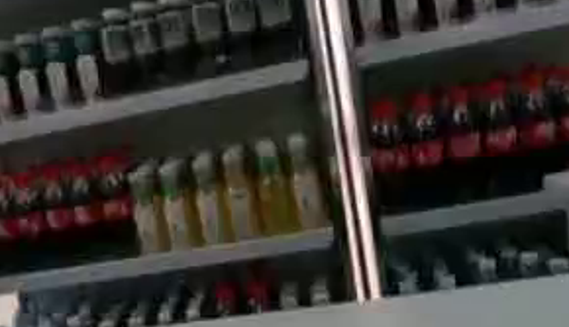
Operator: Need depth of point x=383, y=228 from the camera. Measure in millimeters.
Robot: I'd say 1427 mm.
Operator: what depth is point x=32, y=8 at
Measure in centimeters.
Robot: Its depth is about 166.2 cm.
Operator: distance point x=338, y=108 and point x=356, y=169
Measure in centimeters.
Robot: roughly 12.3 cm
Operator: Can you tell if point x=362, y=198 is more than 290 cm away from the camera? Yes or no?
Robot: No.
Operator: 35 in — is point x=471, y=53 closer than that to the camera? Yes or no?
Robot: No.
